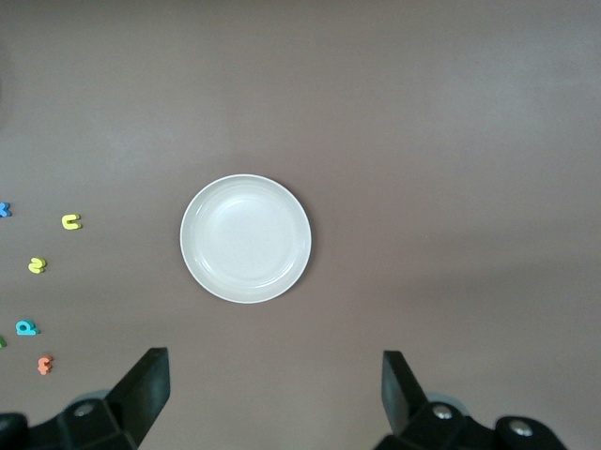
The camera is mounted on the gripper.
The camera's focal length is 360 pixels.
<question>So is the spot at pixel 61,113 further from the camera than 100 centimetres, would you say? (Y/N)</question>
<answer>N</answer>
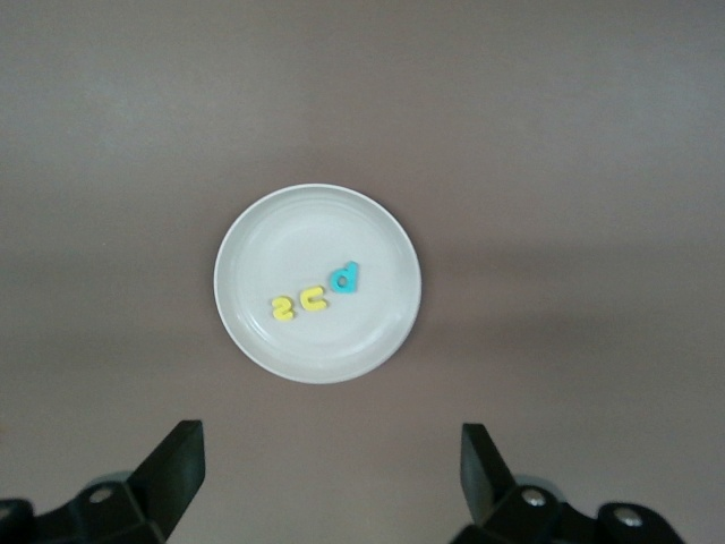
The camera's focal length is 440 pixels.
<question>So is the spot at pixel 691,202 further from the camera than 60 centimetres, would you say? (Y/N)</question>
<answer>N</answer>
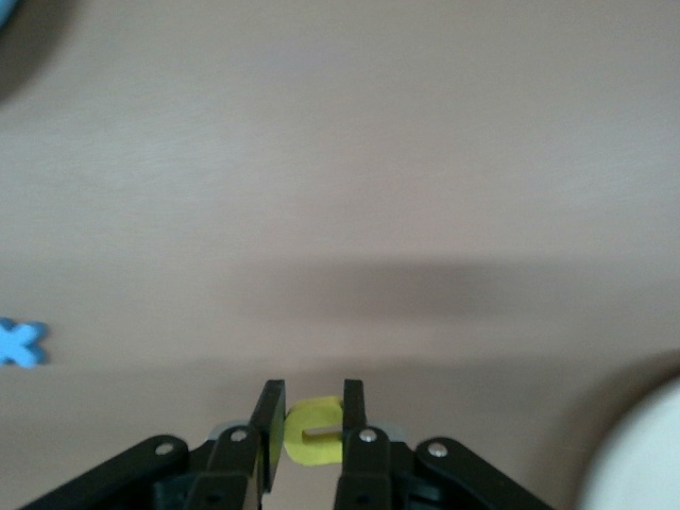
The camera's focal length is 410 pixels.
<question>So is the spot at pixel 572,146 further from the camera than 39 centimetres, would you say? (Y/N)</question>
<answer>N</answer>
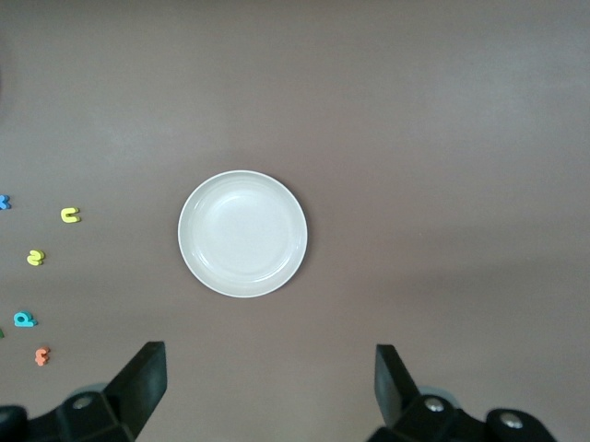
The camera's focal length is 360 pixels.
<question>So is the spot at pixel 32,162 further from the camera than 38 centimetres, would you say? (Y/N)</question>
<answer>Y</answer>
